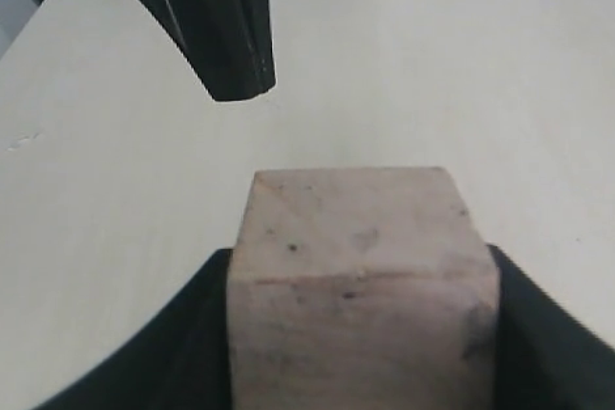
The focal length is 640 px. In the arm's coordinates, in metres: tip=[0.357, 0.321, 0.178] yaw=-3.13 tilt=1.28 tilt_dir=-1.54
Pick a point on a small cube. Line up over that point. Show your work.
Small cube: at (363, 318)
Going straight down, the gripper lands at: (356, 297)
Gap right in the image ≈ 0.002 m
Gap up in the image ≈ -0.023 m
Image right, in the arm's axes = (cos(yaw), sin(yaw)) = (cos(-3.13), sin(-3.13)) = (-1.000, -0.012)
Image up, in the arm's axes = (-sin(yaw), cos(yaw)) = (0.012, -1.000)
Move = gap right × image right + gap up × image up = 0.002 × (-1.000, -0.012) + (-0.023) × (0.012, -1.000) = (-0.002, 0.023) m
Target = tip + move = (0.357, 0.321) + (-0.002, 0.023) = (0.355, 0.344) m
Distance to move = √((-0.002)² + 0.023²) = 0.023 m
Lined up to begin with (within 0.02 m)? 0.023 ≥ 0.02, so no
